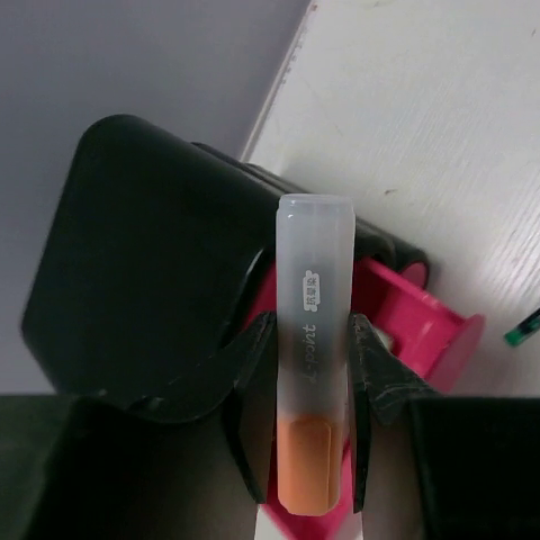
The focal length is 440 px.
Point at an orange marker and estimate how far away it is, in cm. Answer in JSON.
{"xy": [314, 224], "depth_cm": 12.5}
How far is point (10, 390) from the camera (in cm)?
45.1
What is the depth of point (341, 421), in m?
0.140
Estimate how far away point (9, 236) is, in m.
0.376
